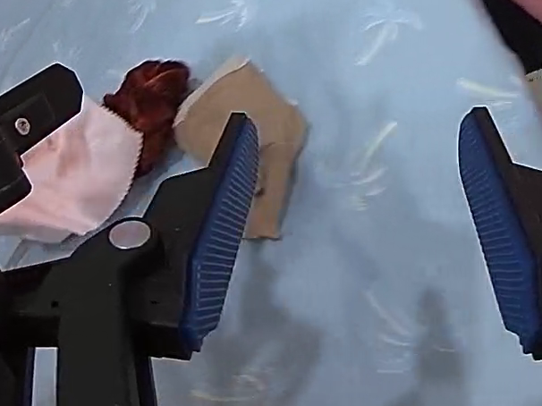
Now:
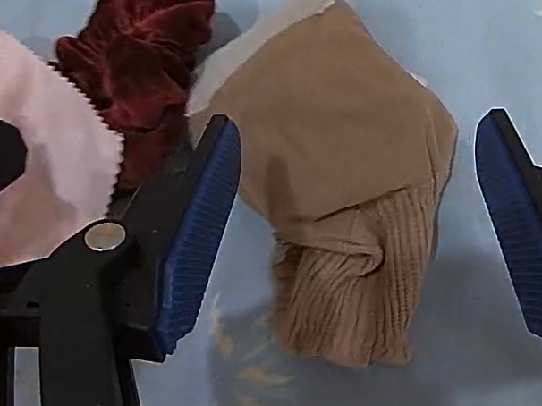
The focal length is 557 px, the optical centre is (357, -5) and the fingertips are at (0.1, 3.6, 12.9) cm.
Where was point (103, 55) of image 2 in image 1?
[131, 100]
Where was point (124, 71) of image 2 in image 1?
[143, 103]
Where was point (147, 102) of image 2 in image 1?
[157, 123]
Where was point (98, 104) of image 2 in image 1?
[126, 123]
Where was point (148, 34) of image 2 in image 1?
[156, 86]
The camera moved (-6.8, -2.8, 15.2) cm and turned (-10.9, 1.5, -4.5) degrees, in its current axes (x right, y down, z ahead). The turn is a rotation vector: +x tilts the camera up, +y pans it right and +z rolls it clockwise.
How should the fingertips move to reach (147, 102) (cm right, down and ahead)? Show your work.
In image 1: (157, 123)
Lens distortion: large, but it mostly cancels out here
Without the rotation = (157, 123) rotated by (10.9, -1.5, 4.5) degrees = (140, -1)
Disparity in y = -1 - 102 = -103 px
Pixels from centre = -1 - (-5) = 4 px
Depth = (focal length * move down - pixels from centre * move ahead) / disparity = (557 * (-2.8) - 4 * 15.2) / (-103) = (-1559.6 - 60.8) / (-103) = -1620.4 / (-103) = 15.7 cm
Right of the camera ~ -6.4 cm
Down from the camera ~ 3.2 cm
From the fingertips = (right, down, depth) - fingertips = (-6.4, 3.2, 15.7) - (0.1, 3.6, 12.9) = (-6.5, -0.4, 2.8) cm
Between the fingers? no
